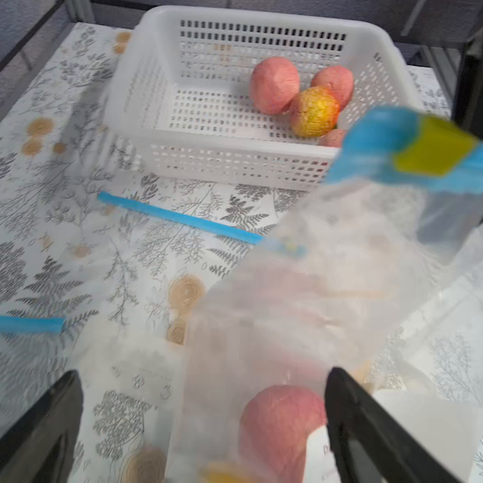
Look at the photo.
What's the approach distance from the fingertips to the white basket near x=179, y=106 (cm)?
About 44.8cm along the axis.
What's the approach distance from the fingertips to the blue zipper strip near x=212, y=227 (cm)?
About 26.1cm along the axis.
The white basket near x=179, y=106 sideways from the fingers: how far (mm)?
Something like 33mm to the left.
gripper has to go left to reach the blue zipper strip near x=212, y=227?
no
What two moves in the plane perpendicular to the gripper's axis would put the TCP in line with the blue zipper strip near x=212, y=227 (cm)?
Move 1.5cm to the right and 9.8cm down.
